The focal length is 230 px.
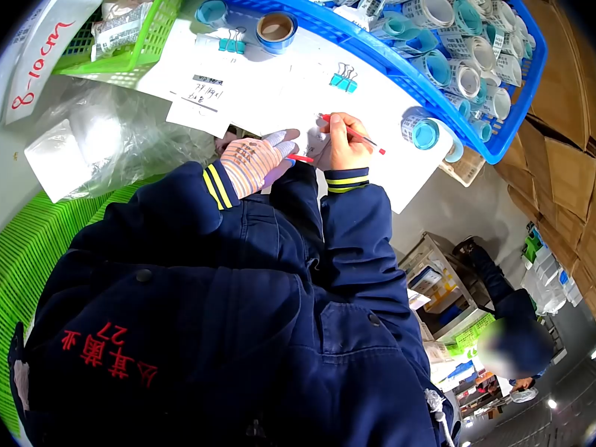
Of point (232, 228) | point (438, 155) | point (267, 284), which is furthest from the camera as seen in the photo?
point (438, 155)

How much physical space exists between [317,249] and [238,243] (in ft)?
0.457

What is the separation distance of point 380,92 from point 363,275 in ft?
1.001

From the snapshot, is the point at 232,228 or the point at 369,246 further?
the point at 232,228

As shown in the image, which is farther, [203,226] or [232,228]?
[232,228]

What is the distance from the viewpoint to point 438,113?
1.088 ft

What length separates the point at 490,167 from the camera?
117.9 centimetres

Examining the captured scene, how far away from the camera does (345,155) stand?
314mm

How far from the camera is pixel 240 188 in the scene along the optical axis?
12.00 inches

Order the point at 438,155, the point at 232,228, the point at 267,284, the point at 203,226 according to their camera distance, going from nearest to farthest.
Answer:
1. the point at 267,284
2. the point at 203,226
3. the point at 232,228
4. the point at 438,155

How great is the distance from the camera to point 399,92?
32.5 centimetres

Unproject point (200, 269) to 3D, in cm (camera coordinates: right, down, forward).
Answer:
(-8.4, 3.9, 18.1)

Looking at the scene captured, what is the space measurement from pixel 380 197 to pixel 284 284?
8.05 inches

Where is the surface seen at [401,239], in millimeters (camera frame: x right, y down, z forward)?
(762, 113, 1568)

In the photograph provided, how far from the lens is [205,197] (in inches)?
10.67

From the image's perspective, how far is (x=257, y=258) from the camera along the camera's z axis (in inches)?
12.85

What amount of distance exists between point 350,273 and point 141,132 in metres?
0.869

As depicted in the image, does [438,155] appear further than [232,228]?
Yes

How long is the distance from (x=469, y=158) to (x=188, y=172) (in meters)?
0.998

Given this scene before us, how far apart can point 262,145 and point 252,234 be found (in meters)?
0.133

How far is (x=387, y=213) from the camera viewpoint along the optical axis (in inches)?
12.87

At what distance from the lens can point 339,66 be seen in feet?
0.978

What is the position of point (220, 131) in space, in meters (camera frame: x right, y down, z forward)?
(-0.126, -0.152, 0.339)
